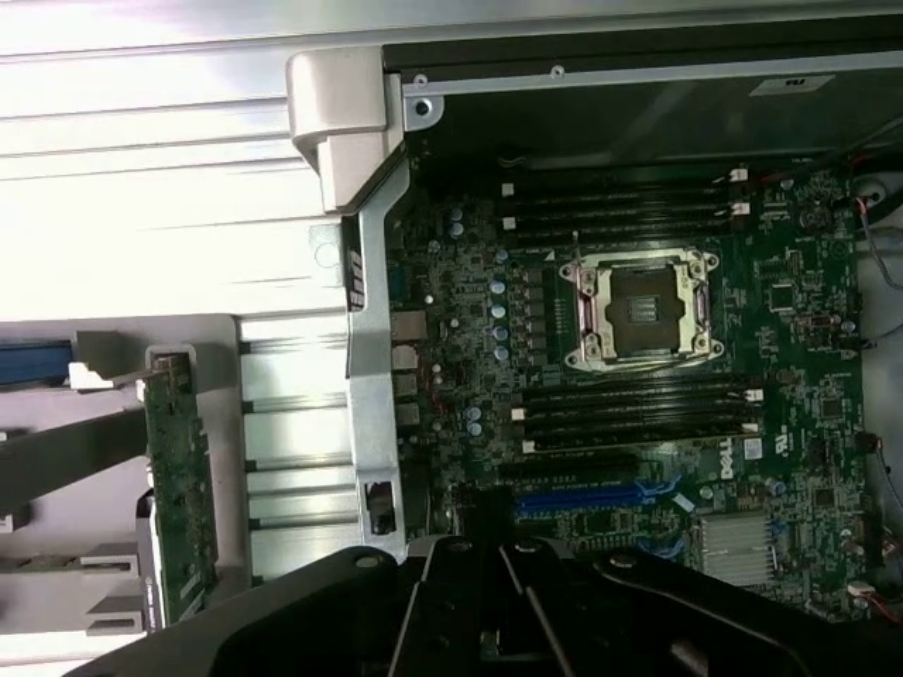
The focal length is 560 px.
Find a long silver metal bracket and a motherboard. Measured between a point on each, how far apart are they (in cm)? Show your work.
Long silver metal bracket: at (346, 116), depth ≈ 19.9 cm
Motherboard: at (625, 344), depth ≈ 35.0 cm
Offset in the image plane ≈ 16.9 cm
Depth offset = 35.0 − 19.9 = 15.1 cm
Straight-line distance = √(offset in the image plane² + depth offset²) = √(16.9² + 15.1²) = 22.7 cm
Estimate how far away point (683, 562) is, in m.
0.358
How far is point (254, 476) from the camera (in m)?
0.370
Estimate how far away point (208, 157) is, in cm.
36.2
